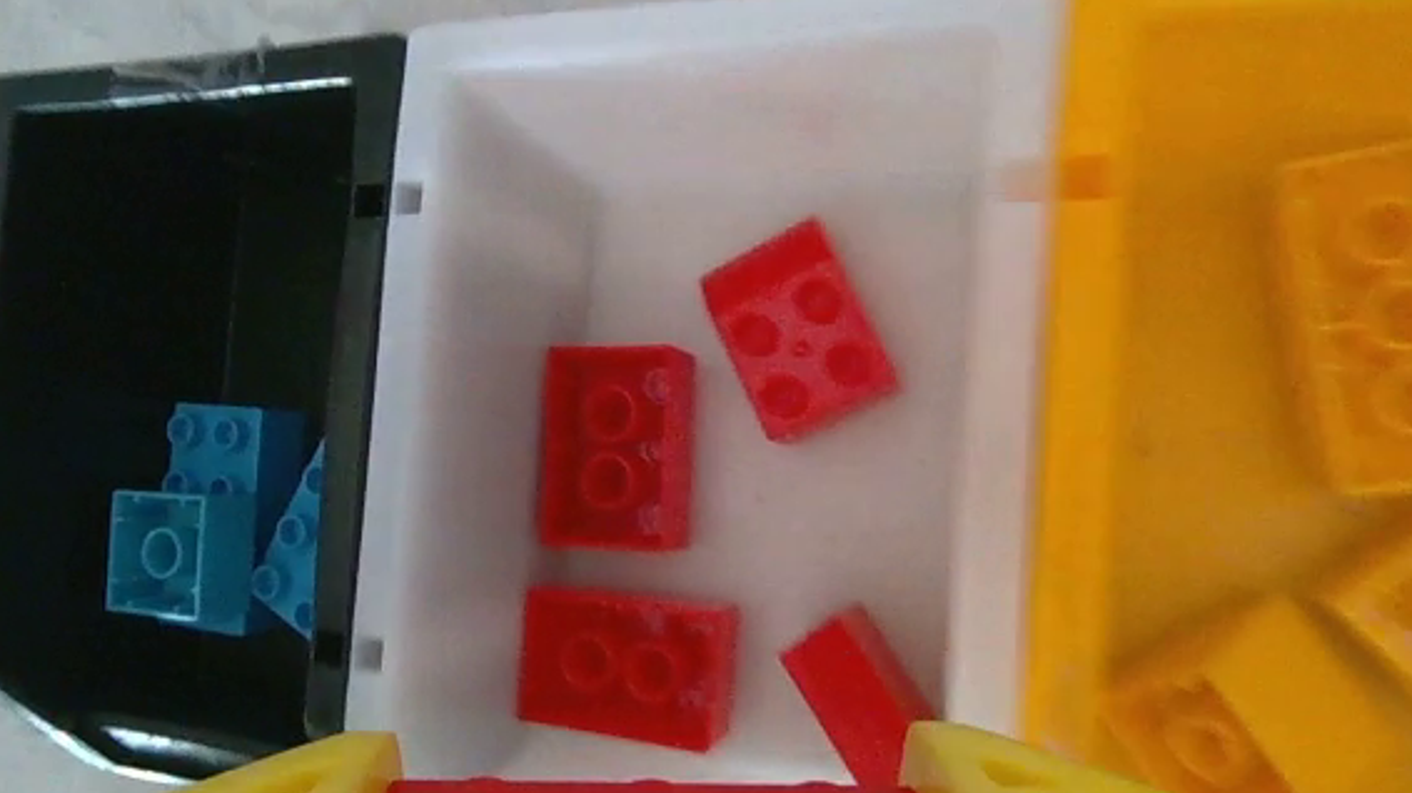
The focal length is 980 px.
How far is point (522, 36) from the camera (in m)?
0.188
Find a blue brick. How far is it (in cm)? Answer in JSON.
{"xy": [178, 547], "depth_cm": 25.4}
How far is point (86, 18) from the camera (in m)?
0.342
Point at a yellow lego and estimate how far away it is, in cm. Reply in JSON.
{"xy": [1358, 213], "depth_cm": 18.2}
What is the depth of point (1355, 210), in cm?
18.2
